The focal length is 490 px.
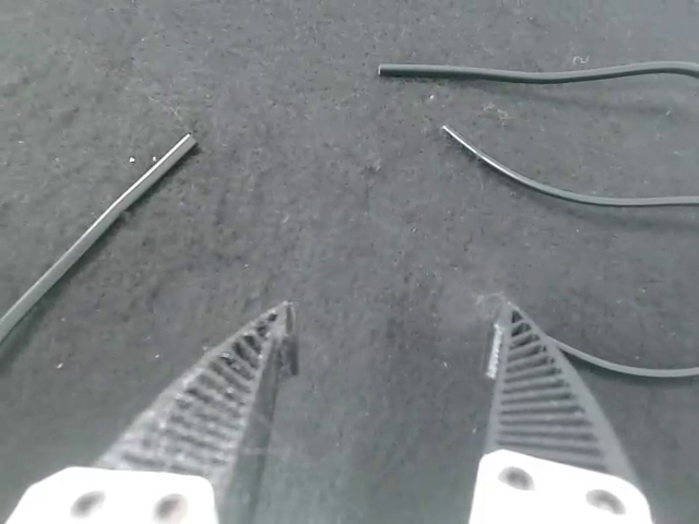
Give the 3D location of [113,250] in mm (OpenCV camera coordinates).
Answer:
(-84, -2, 181)

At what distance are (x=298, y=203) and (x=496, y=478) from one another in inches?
5.08

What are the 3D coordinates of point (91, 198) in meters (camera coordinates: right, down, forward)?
(-0.095, -0.021, 0.187)

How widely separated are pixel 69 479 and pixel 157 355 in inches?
3.83

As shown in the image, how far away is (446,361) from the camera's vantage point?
0.167 metres

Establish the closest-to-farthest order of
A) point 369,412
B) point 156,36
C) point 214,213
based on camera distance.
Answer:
1. point 369,412
2. point 214,213
3. point 156,36

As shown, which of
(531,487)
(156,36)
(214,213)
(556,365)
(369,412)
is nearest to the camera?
(531,487)

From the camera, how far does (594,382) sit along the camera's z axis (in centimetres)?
16.5

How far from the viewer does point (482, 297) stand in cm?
17.5

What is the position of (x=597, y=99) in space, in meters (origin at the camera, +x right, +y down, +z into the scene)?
(0.102, -0.062, 0.200)

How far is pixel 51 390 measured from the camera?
0.544ft

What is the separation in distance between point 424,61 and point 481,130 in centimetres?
3.9

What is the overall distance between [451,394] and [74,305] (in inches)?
5.25

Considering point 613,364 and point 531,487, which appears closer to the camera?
point 531,487

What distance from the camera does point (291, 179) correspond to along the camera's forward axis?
19.0 cm

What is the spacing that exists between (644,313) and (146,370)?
0.171 meters

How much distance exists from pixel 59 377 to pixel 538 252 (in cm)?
17.1

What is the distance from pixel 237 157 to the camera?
0.193 meters

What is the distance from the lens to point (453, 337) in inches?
6.69

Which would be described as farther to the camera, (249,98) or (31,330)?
(249,98)

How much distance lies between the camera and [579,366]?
167 millimetres

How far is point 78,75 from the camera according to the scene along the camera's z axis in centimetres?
20.5
